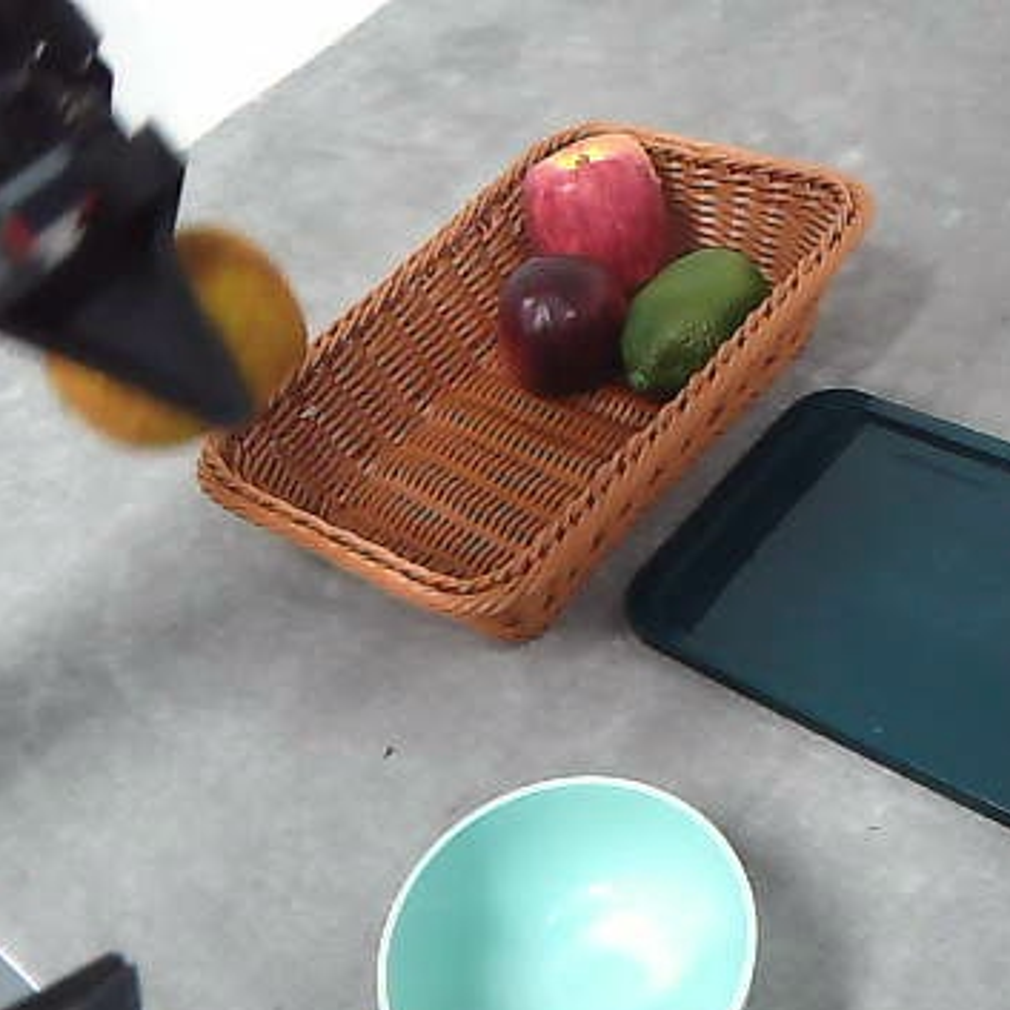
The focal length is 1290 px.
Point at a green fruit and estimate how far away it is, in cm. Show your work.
Pixel: (688, 319)
Edges: (625, 374), (745, 254)
Apparent size = √((745 - 625)² + (374 - 254)²) = 170 px
Physical size ≈ 7.4 cm
Distance from the camera = focal length · physical size / apparent size = 1290 · 7.4 / 170 = 56.2 cm
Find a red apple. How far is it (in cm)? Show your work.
Pixel: (596, 207)
Edges: (538, 250), (664, 187)
Apparent size = √((664 - 538)² + (250 - 187)²) = 141 px
Physical size ≈ 6.6 cm
Distance from the camera = focal length · physical size / apparent size = 1290 · 6.6 / 141 = 60.4 cm
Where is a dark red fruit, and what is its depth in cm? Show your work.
Pixel: (559, 319)
Edges: (563, 256), (563, 396)
Apparent size = 396 - 256 = 140 px
Physical size ≈ 6.1 cm
Distance from the camera = focal length · physical size / apparent size = 1290 · 6.1 / 140 = 56.2 cm
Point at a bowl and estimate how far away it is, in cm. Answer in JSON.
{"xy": [565, 959], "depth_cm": 44.4}
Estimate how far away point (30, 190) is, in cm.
36.6
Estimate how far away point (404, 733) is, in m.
0.525
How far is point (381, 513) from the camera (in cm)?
59.5
